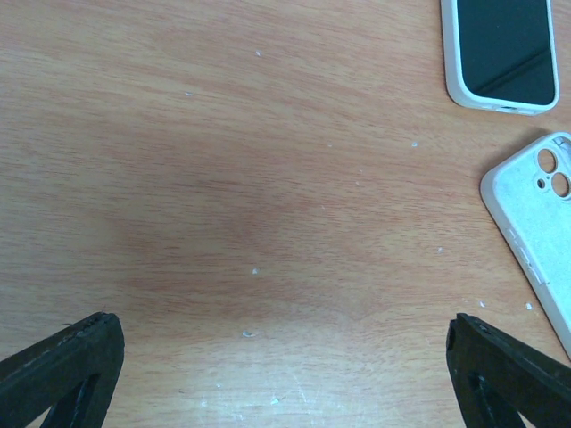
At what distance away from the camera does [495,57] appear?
20.7 cm

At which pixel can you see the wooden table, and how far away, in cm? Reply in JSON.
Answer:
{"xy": [233, 178], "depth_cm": 16.9}

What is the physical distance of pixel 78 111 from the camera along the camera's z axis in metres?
0.154

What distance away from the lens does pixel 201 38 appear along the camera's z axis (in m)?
0.173

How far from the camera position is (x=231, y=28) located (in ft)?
0.584

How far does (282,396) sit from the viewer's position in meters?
0.162

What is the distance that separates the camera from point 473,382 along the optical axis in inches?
3.24

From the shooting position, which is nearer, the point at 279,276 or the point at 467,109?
the point at 279,276

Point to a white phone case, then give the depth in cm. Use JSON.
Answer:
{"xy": [542, 235], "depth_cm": 21.0}

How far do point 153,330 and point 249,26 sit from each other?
0.156 m

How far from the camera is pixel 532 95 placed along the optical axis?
210 mm

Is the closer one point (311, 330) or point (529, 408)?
point (529, 408)

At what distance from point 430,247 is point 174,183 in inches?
5.49

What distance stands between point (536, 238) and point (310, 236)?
0.143m

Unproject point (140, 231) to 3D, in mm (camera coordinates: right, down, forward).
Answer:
(-63, 9, 155)

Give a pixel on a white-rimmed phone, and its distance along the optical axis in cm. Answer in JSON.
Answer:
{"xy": [500, 53], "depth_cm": 20.8}

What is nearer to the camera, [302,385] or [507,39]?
[302,385]

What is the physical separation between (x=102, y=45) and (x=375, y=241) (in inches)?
6.43

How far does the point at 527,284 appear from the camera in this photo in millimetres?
207

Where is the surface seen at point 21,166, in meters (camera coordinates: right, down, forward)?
(-0.110, -0.019, 0.146)
